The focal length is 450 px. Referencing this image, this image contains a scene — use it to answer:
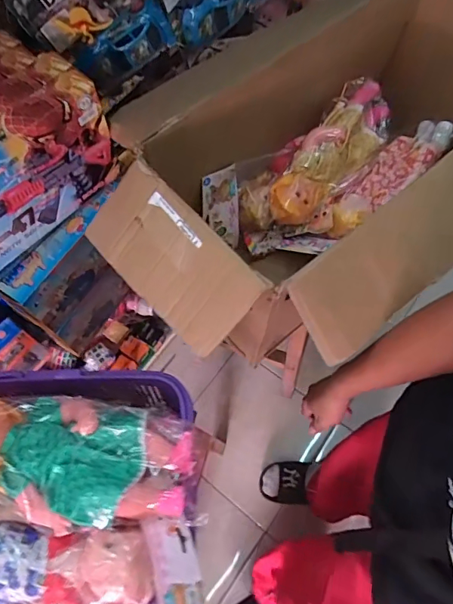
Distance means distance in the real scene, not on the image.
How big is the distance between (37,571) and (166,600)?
144 mm

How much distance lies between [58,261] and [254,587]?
0.98 m

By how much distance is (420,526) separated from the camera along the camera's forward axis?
0.46 meters

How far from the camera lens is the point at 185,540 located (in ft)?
1.78

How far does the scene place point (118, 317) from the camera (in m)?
1.29

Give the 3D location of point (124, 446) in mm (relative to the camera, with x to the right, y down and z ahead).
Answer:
(-123, 171, 539)

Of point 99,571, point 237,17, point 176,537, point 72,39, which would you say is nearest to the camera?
point 99,571

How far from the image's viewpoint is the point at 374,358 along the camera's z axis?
57.9 centimetres

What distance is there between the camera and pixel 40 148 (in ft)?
1.99

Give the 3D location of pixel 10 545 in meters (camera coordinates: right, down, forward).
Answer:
(-0.241, 0.270, 0.503)

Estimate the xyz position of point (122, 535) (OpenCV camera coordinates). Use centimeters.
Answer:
(-11.8, 26.2, 51.4)

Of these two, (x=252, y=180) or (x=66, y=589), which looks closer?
(x=66, y=589)

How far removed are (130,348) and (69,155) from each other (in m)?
0.79

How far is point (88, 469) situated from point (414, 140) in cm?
82.1

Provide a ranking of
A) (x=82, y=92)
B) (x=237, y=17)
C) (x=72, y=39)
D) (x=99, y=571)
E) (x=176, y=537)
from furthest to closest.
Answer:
(x=237, y=17), (x=72, y=39), (x=82, y=92), (x=176, y=537), (x=99, y=571)

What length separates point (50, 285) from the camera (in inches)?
29.05

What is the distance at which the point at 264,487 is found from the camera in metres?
1.33

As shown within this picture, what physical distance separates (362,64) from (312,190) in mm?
257

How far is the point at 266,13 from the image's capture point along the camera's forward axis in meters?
1.23

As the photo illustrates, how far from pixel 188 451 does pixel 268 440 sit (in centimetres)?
97.6

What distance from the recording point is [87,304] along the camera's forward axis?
888 millimetres

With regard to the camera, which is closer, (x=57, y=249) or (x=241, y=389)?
(x=57, y=249)

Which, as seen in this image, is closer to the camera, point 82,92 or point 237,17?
point 82,92
